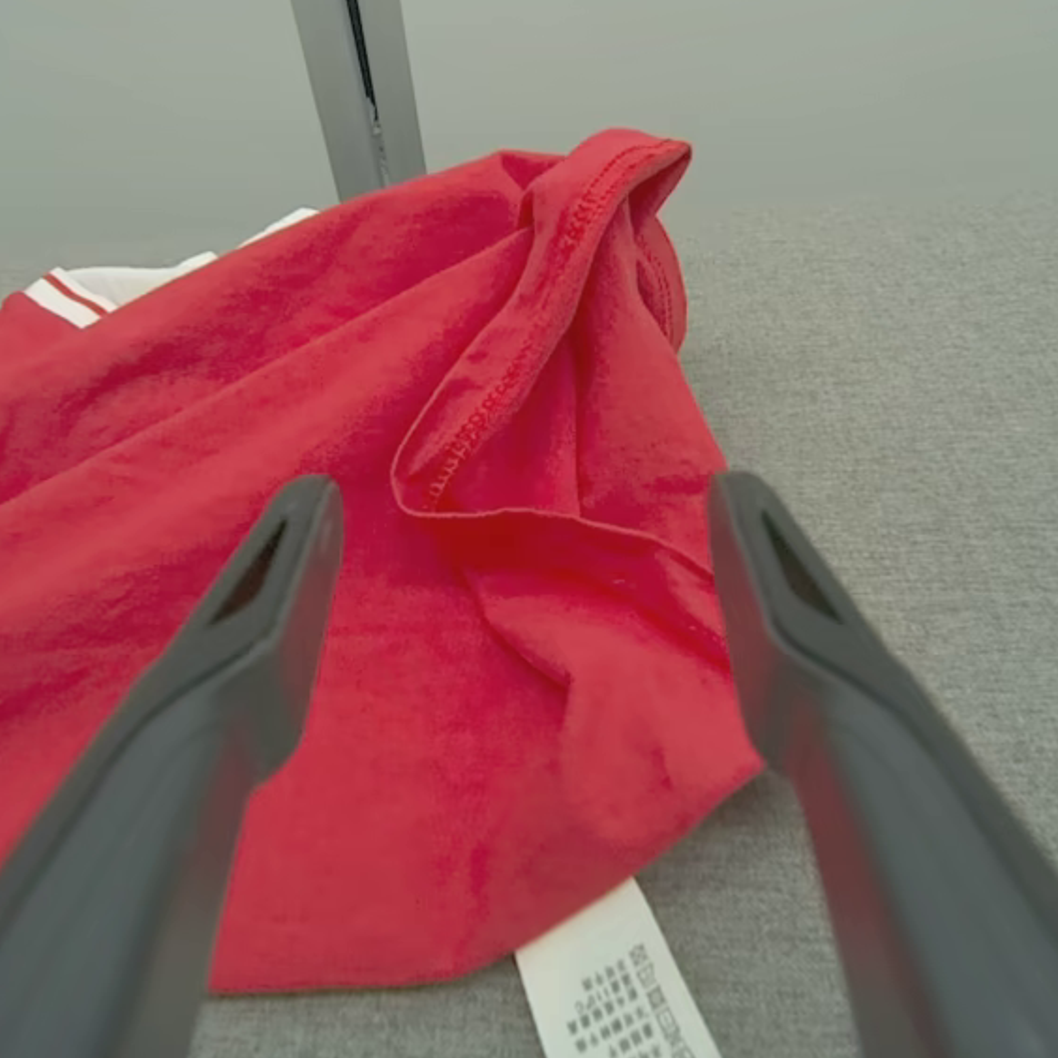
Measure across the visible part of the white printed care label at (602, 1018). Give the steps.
True span ≈ 2.5 cm
Opposite edges: (542, 1048), (684, 980)
Span in the image = sqrt((684 - 542)^2 + (1048 - 980)^2) = 157 px
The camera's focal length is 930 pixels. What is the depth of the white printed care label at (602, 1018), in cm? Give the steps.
Depth = focal length * true span / span in the image = 930 * 2.5 / 157 = 14.8 cm
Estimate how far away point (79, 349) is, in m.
0.25
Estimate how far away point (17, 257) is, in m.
0.45
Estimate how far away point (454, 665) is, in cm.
20.4
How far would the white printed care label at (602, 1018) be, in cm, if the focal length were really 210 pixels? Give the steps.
Depth = focal length * true span / span in the image = 210 * 2.5 / 157 = 3.3 cm
